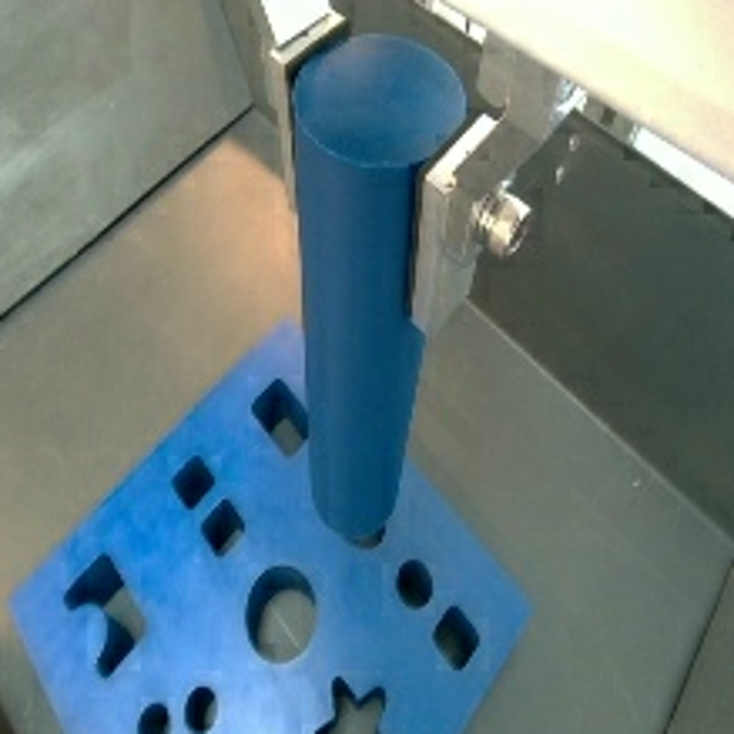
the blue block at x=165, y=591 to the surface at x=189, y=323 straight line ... 18.6 cm
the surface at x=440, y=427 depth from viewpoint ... 42.0 cm
